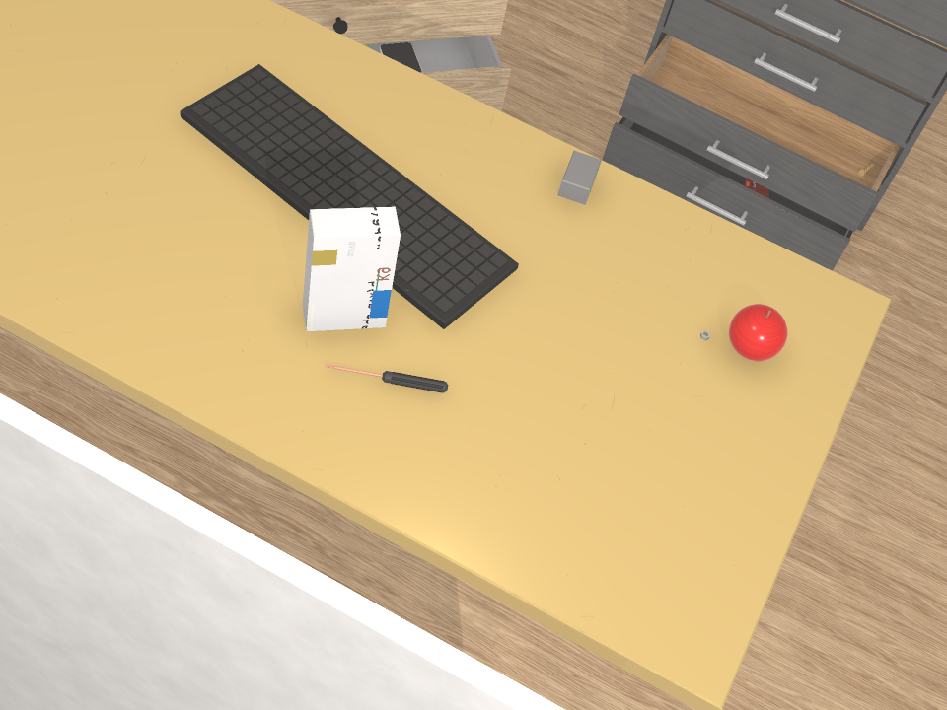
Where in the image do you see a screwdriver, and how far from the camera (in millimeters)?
(403, 380), 1387 millimeters

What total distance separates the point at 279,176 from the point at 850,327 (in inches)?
27.62

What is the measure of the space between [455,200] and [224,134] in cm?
28.7

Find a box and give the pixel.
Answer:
[349, 267]

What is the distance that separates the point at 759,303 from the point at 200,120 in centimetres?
70.5

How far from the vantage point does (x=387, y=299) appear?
1396 mm

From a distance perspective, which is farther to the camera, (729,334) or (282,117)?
(282,117)

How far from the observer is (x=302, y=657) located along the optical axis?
1130 millimetres

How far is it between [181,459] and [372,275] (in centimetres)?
104.8

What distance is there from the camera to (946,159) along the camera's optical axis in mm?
3055

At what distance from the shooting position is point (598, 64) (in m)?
3.06

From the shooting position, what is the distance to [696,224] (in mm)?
1604

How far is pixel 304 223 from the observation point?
4.949 feet

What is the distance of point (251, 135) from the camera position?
155.3 cm

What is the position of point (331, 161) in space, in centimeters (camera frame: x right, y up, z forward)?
(-16.9, 23.2, 154.9)

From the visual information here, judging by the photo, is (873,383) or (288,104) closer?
(288,104)

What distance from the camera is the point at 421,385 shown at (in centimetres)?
138.9

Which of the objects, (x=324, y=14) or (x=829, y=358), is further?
(x=324, y=14)

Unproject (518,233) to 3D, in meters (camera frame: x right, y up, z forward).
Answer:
(0.054, 0.146, 1.551)
